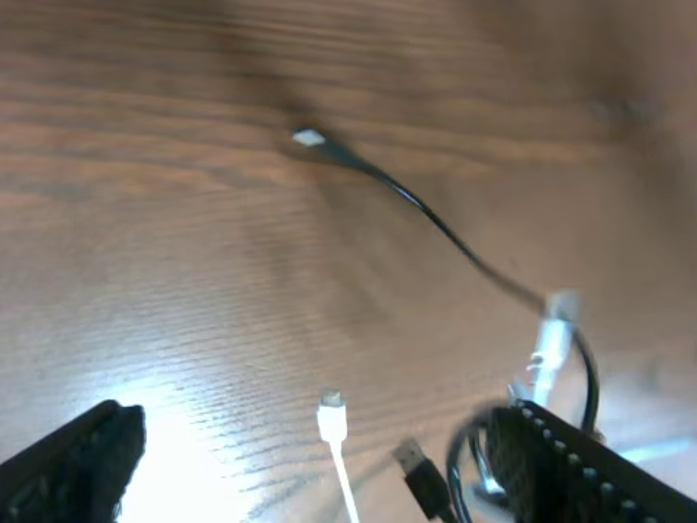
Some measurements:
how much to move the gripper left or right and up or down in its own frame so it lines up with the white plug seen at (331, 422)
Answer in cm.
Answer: Right by 0.8 cm, down by 15.2 cm.
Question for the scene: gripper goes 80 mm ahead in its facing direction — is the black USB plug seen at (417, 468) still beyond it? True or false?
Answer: True.
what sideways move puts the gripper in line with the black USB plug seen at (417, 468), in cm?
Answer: Right by 6.9 cm.
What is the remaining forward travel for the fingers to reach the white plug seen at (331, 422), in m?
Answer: 0.155 m.
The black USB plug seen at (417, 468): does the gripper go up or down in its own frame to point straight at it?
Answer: Down.
